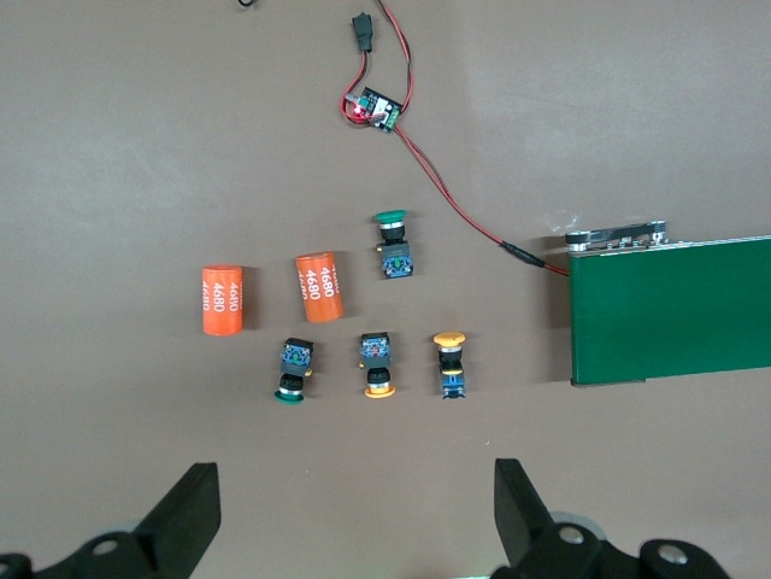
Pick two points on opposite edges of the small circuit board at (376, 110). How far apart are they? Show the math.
Physical span ~ 5.0 cm
Edge pixels: (357, 100), (396, 120)
Span in the image = sqrt((396 - 357)**2 + (120 - 100)**2) = 44 px
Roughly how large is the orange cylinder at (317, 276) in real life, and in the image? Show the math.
Physical span ~ 8.2 cm
Edge pixels: (313, 253), (326, 321)
Span in the image = sqrt((326 - 313)**2 + (321 - 253)**2) = 69 px
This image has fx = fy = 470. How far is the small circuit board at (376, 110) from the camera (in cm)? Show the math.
Depth = focal length * physical span / span in the image = 470 * 5.0 / 44 = 53.4 cm
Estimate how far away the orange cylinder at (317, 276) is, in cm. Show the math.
Depth = focal length * physical span / span in the image = 470 * 8.2 / 69 = 55.9 cm
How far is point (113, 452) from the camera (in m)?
0.641
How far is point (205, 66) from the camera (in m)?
0.541
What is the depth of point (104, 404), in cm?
62.8
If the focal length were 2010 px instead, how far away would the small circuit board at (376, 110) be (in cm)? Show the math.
Depth = focal length * physical span / span in the image = 2010 * 5.0 / 44 = 228.4 cm
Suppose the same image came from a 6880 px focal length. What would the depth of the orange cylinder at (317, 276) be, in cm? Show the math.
Depth = focal length * physical span / span in the image = 6880 * 8.2 / 69 = 817.6 cm
